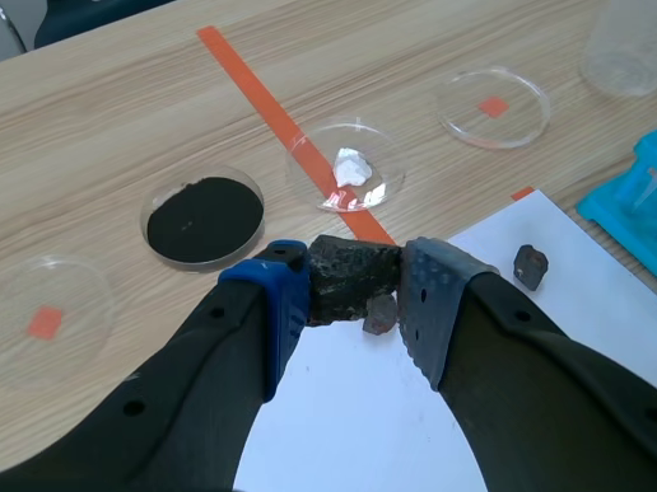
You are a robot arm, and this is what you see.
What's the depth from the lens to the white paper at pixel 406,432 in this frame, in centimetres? 28.2 centimetres
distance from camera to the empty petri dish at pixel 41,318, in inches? 12.7 inches
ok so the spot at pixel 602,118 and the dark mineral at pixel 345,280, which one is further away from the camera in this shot the spot at pixel 602,118
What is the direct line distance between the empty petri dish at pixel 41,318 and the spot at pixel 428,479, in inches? 10.3 inches
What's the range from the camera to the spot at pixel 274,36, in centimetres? 49.1 centimetres
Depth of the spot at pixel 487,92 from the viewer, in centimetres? 44.4 centimetres
